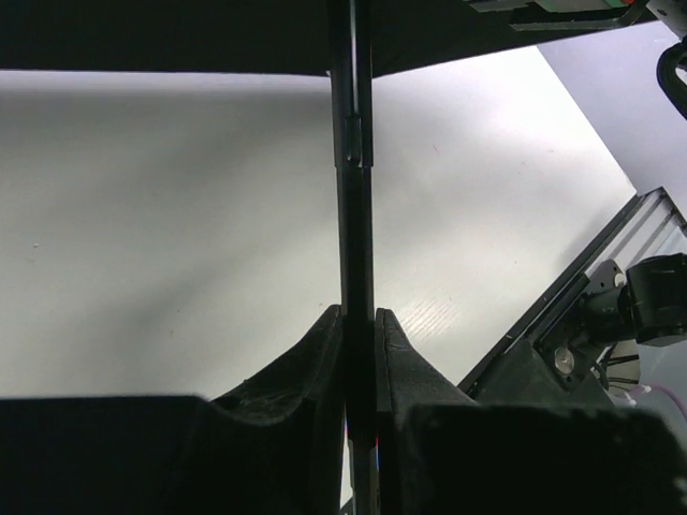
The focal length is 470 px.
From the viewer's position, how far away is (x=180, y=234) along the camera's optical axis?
397 mm

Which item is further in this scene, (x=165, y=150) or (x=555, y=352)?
(x=555, y=352)

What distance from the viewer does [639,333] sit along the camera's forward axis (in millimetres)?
453

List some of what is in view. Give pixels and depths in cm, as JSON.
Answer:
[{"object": "shaft", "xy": [352, 215], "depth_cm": 11.3}]

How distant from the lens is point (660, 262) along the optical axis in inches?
17.22

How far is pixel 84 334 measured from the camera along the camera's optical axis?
13.73 inches

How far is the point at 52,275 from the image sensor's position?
0.35 metres

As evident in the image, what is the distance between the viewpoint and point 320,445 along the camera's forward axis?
7.5cm

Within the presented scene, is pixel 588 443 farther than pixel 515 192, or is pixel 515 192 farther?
pixel 515 192

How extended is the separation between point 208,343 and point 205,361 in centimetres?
1.4

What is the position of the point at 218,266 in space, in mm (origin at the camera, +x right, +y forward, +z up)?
(-104, 400, -8)

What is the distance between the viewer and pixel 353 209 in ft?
0.37

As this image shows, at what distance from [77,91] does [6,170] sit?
8.7 centimetres

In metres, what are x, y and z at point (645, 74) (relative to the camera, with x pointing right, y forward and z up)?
(0.434, 0.633, 0.263)

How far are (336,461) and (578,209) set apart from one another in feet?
2.02

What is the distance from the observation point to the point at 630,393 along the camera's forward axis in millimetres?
537

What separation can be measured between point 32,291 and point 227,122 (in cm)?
21.1

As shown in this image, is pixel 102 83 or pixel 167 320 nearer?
pixel 167 320
